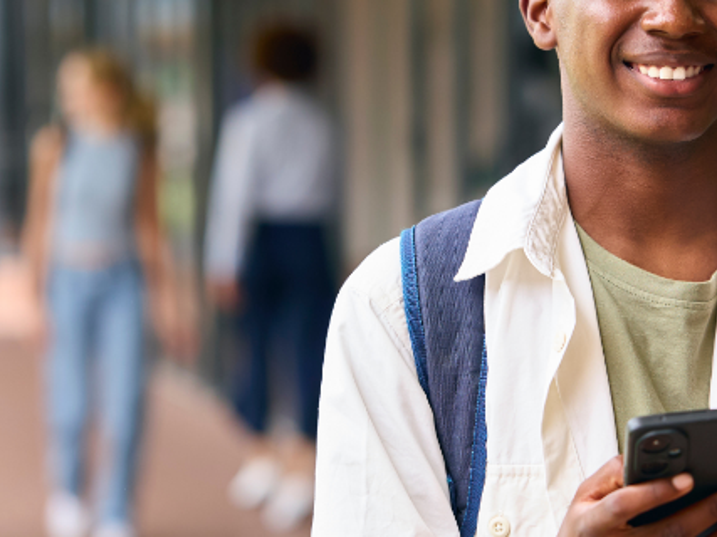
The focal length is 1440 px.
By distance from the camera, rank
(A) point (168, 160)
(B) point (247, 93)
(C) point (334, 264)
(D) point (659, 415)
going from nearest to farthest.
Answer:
(D) point (659, 415) → (C) point (334, 264) → (B) point (247, 93) → (A) point (168, 160)

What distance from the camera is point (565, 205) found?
1586 mm

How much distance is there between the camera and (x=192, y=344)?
10269 millimetres

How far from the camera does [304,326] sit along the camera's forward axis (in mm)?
6709

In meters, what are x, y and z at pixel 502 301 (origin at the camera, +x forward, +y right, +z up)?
(1.49, 0.15, -0.03)

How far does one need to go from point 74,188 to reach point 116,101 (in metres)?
0.40

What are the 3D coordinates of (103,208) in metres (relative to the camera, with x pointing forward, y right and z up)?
(5.97, -1.05, 0.25)

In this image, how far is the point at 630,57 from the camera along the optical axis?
1.47m

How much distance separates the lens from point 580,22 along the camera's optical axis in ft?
4.91

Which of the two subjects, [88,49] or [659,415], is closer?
[659,415]

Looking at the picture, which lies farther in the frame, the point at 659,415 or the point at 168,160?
the point at 168,160

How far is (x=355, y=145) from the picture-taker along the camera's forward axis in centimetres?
1037

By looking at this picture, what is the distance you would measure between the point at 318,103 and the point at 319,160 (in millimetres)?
311

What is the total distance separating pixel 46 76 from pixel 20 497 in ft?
31.2

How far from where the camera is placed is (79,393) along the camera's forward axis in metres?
5.96

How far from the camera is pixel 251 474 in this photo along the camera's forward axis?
6867 mm

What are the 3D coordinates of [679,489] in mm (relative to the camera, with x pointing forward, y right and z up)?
(1319, 295, -203)

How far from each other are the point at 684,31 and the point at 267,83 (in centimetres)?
548

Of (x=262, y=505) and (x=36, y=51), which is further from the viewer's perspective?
(x=36, y=51)

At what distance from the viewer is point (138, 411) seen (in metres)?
6.04

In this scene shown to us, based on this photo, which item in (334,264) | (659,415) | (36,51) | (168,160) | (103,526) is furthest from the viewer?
(36,51)

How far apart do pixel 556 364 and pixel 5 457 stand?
22.7 ft

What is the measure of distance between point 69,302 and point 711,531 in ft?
15.8
